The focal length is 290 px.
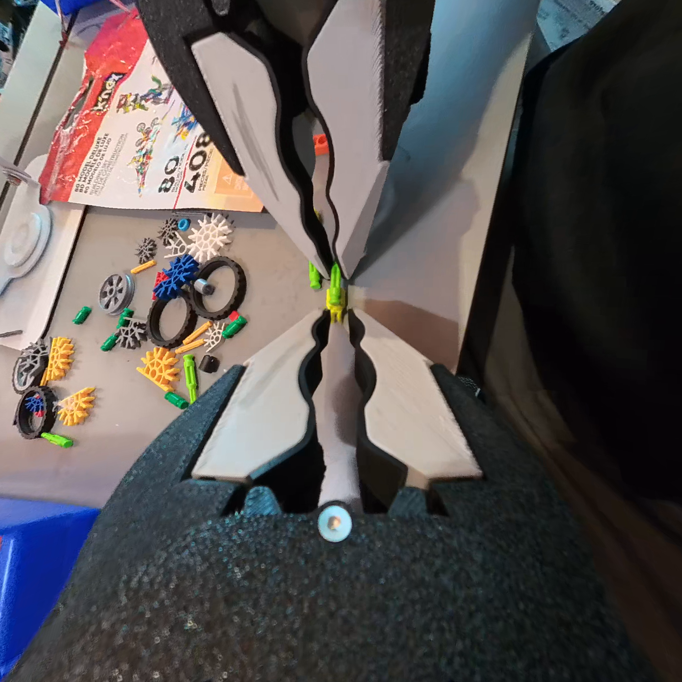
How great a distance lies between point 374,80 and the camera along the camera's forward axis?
0.297 feet

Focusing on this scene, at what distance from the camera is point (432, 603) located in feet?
0.138

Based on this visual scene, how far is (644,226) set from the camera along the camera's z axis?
10.4 cm

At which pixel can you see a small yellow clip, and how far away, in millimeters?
(335, 303), 151 millimeters

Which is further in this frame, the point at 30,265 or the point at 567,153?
the point at 30,265

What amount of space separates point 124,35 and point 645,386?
549mm

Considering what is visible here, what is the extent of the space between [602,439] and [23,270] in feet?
1.677

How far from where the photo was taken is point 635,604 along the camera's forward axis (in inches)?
6.17

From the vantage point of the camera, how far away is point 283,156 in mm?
113

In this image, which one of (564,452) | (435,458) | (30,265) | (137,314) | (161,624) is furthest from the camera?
(30,265)

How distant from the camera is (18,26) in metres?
2.455

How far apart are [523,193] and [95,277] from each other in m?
0.336

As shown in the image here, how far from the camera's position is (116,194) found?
25.7cm

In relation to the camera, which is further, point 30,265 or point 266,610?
point 30,265

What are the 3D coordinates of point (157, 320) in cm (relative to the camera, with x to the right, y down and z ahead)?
(-13.8, -1.5, 21.5)

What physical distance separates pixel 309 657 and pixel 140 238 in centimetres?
29.7

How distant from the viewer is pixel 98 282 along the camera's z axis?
25.7 cm

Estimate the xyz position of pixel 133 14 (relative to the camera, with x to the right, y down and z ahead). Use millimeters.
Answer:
(-234, -368, 322)
